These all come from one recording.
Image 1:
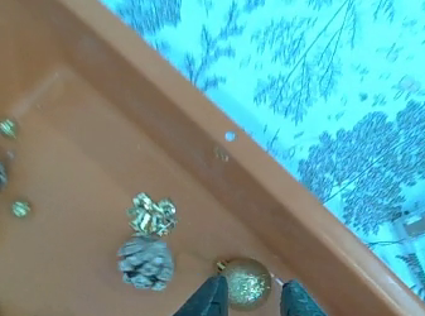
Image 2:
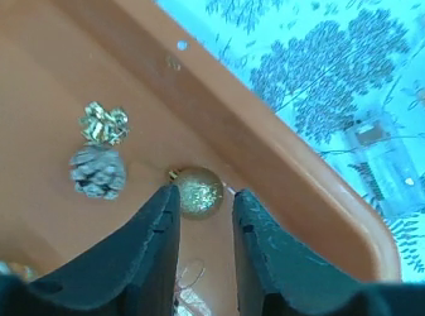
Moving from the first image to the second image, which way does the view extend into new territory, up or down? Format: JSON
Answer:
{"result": "down"}
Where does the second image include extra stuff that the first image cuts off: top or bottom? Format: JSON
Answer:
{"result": "bottom"}
